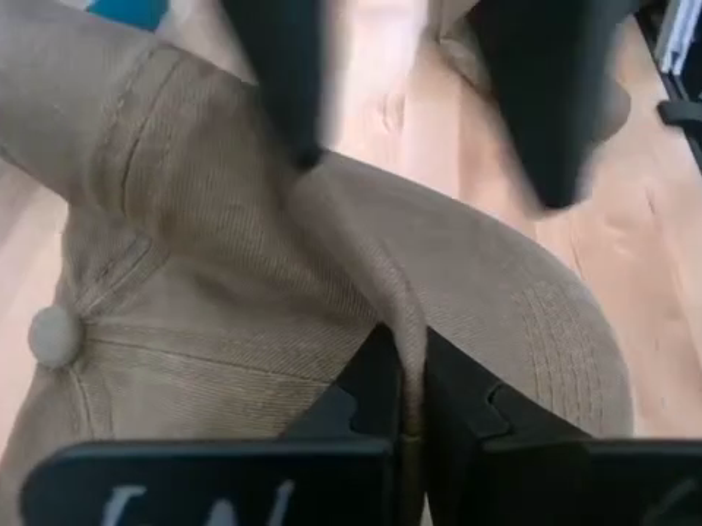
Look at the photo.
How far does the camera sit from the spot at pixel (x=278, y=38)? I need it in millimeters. 75 millimeters
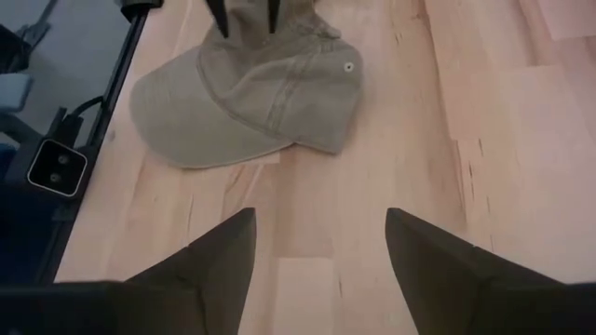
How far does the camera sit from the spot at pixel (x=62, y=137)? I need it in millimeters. 280 millimeters
